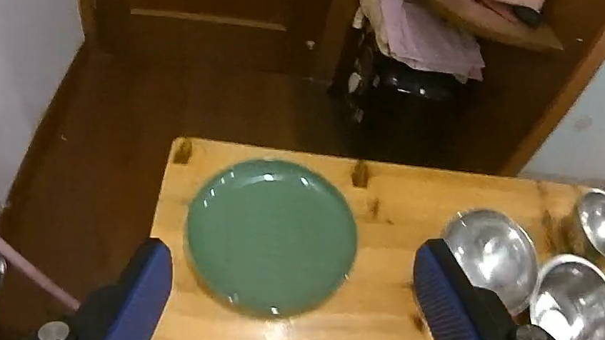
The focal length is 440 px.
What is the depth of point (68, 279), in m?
1.00
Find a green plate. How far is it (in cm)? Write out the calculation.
Pixel: (273, 235)
Edge pixels: (197, 193), (343, 280)
Size in the image = √((343 - 197)² + (280 - 193)²) = 170 px
Physical size ≈ 17.4 cm
Depth = focal length · physical size / size in the image = 440 · 17.4 / 170 = 45.0 cm
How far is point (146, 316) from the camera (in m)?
0.10
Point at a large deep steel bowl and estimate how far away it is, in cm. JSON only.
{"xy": [495, 251], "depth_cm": 42.6}
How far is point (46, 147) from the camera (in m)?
1.23
